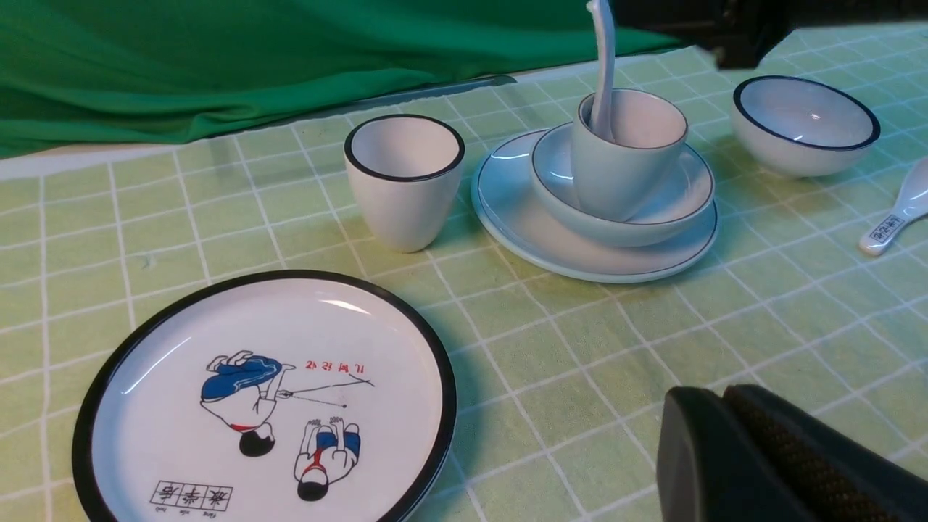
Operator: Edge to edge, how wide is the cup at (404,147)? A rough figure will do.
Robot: 69mm.
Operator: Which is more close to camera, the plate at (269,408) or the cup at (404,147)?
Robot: The plate.
